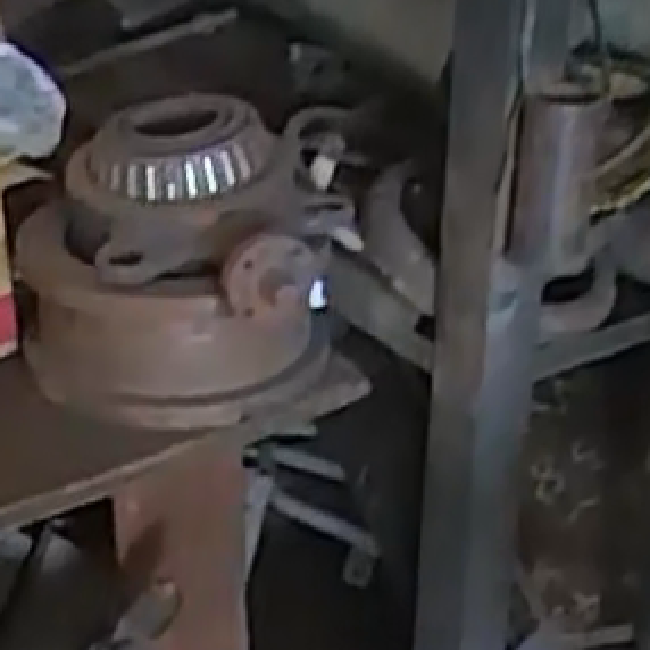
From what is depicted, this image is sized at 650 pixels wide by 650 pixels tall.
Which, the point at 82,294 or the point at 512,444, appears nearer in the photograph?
the point at 82,294

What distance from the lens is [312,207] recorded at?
1098 mm

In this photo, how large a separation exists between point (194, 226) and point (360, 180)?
25.1 cm

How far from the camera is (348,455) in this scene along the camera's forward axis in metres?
1.505

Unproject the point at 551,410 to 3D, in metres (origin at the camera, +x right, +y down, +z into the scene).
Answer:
(0.202, 0.076, 1.402)

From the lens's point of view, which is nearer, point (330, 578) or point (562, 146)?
point (562, 146)

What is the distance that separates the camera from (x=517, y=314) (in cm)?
107.4

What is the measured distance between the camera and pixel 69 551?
1.250 metres

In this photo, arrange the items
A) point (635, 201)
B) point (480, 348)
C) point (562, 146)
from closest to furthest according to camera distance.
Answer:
1. point (562, 146)
2. point (480, 348)
3. point (635, 201)

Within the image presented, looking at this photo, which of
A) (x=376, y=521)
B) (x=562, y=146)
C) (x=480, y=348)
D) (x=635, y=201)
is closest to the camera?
(x=562, y=146)

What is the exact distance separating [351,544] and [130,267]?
0.570 meters

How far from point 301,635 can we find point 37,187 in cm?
61.8

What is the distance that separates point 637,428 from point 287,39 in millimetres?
483

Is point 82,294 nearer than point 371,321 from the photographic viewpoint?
Yes

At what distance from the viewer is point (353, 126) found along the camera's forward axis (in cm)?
133.5

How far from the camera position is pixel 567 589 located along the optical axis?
4.421ft

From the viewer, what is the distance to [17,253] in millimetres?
1085

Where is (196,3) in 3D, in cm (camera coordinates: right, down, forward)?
(-13.6, -34.2, 161.0)

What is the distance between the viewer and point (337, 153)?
3.957ft

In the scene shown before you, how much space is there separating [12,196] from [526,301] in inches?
14.47

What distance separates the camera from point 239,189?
1.033m

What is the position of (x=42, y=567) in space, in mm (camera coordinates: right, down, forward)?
(-234, 201, 1262)

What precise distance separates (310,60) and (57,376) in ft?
1.635
